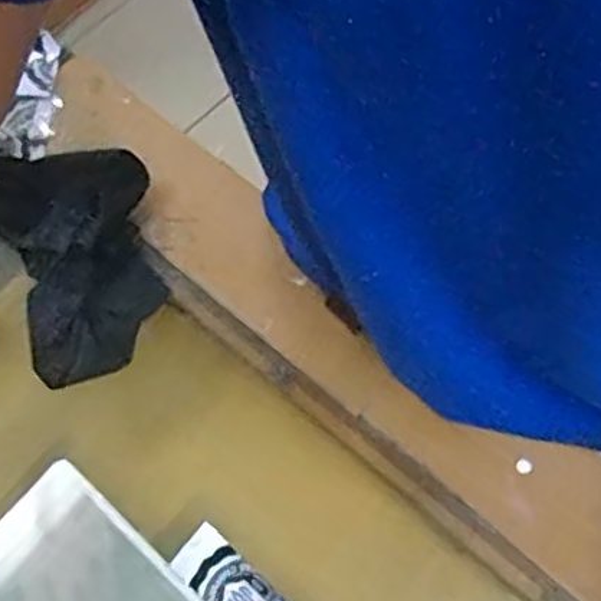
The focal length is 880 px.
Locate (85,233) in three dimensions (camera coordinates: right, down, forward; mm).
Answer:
(-135, -42, 552)

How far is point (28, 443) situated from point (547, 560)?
328mm

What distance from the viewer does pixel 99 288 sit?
0.548 metres

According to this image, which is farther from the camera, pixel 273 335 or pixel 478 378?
pixel 273 335

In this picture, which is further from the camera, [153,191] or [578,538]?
[153,191]

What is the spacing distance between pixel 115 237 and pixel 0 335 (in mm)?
114

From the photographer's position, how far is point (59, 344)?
538mm

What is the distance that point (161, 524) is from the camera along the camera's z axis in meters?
0.558

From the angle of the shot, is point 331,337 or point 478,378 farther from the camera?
point 331,337

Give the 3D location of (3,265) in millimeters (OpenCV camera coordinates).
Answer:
(-199, -24, 593)

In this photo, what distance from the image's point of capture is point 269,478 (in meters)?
0.538

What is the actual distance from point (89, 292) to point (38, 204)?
71mm

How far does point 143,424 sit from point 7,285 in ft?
0.453

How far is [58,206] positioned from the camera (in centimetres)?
56.2

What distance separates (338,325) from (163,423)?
0.130m

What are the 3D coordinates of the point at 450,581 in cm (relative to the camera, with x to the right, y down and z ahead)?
(8.6, 15.9, 51.5)

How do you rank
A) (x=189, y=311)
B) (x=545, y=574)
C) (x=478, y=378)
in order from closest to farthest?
(x=478, y=378) → (x=545, y=574) → (x=189, y=311)

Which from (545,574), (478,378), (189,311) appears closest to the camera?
(478,378)

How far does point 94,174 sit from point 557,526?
35.7 centimetres

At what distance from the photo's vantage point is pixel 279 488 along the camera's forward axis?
0.535m

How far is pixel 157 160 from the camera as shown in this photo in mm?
605

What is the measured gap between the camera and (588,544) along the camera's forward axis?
51.0 cm

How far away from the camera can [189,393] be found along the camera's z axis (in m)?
0.571
